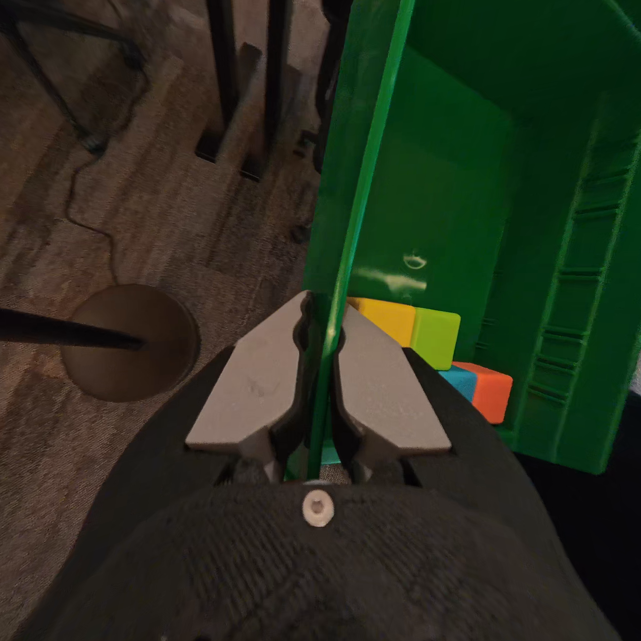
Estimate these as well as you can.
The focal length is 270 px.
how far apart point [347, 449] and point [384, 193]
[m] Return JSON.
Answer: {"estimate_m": 0.181}
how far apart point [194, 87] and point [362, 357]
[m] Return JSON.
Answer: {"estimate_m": 1.463}
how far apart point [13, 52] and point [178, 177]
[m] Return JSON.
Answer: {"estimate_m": 0.673}
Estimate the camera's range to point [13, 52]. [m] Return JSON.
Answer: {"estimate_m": 0.942}
